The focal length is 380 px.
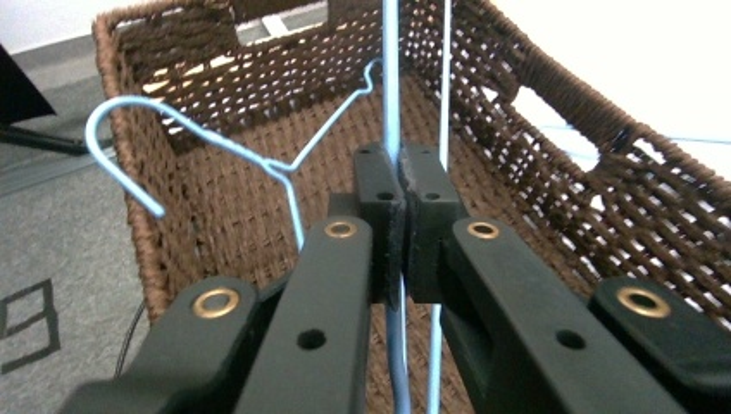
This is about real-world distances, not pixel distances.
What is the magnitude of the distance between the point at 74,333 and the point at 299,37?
97.6 cm

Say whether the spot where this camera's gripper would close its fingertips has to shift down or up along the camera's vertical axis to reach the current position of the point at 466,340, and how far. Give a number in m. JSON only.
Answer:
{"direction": "down", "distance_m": 0.032}

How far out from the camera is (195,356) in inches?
2.09

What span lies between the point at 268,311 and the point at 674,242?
23.7cm

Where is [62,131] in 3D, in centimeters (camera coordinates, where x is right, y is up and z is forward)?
(-99.8, 24.8, 122.4)

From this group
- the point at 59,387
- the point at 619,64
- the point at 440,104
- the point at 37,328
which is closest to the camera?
the point at 440,104

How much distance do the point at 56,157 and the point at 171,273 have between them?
135.5 cm

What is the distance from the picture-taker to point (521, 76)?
0.266 meters

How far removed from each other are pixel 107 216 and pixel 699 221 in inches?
50.27

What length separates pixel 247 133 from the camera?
34.0 cm

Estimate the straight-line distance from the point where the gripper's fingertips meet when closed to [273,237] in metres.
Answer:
0.193

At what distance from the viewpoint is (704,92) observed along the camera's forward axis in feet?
1.300

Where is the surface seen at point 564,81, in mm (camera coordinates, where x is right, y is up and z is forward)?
(127, 80, 238)

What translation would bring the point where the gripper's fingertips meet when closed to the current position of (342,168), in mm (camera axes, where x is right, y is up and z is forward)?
(-25, 29, 214)

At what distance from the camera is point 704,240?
0.196 meters

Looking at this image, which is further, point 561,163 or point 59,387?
point 59,387

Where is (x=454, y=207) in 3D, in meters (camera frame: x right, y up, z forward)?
(0.020, 0.000, 0.086)

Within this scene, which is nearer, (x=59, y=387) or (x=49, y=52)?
(x=59, y=387)

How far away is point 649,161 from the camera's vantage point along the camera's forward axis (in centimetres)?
20.9

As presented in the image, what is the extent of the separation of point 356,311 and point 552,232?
272 millimetres

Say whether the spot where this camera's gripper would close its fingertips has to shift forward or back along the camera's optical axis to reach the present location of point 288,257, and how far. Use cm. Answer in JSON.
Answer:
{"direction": "forward", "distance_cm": 16.7}

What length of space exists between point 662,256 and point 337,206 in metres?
0.217

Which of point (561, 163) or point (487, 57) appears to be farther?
point (487, 57)

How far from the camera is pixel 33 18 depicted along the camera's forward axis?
1246 mm

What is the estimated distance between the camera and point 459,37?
309 millimetres

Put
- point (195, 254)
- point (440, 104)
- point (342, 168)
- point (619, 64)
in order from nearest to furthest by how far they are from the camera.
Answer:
point (195, 254) → point (342, 168) → point (440, 104) → point (619, 64)

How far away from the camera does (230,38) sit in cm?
29.0
